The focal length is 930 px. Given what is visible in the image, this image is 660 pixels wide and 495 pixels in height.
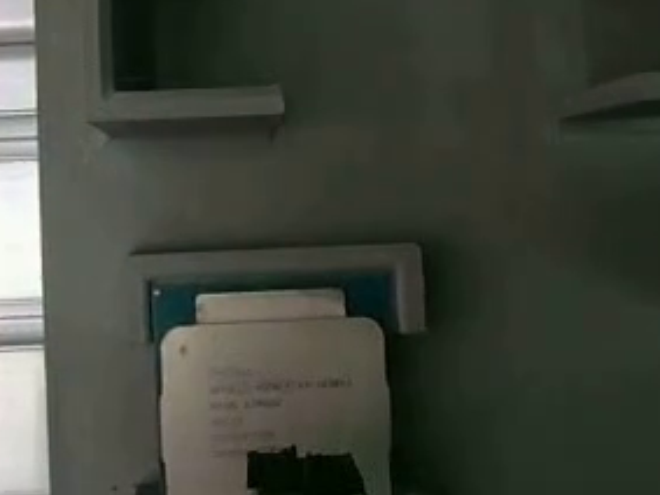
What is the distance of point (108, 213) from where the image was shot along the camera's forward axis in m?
0.185

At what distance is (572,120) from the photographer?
0.194 meters

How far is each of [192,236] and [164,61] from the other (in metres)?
0.036

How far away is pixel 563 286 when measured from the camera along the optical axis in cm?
19.9

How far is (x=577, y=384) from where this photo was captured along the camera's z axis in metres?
0.201

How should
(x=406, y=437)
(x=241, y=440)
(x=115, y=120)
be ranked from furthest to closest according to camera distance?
(x=406, y=437) > (x=241, y=440) > (x=115, y=120)

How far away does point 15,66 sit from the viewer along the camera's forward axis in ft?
0.613

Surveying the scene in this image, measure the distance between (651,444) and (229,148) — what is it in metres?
0.108

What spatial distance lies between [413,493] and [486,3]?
0.099 metres

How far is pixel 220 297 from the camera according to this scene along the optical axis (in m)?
0.177

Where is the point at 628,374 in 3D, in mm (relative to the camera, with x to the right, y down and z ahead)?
(62, 26, 202)

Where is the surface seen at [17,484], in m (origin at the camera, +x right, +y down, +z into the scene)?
(-0.065, 0.049, 0.193)

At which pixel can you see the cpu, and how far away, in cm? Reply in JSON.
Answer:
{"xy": [271, 372], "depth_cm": 17.7}

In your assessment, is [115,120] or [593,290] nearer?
[115,120]

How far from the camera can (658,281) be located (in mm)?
202

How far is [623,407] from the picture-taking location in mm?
203

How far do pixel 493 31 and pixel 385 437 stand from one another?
0.085 metres
